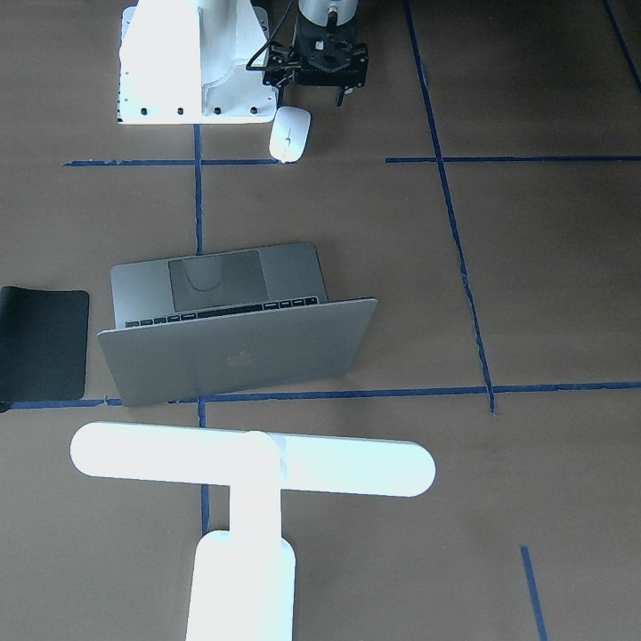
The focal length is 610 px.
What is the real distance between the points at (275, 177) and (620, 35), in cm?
75.8
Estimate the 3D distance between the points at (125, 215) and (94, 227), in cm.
5.0
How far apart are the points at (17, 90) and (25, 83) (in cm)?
2.3
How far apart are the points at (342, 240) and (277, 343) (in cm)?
30.5
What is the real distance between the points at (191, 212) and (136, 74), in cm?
28.9
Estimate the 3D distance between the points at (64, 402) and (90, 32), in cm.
69.5
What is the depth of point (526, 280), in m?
0.931
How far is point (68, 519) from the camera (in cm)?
76.4
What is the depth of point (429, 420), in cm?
84.1
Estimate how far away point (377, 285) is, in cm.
92.0
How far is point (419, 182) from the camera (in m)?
1.007
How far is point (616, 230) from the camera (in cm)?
97.9
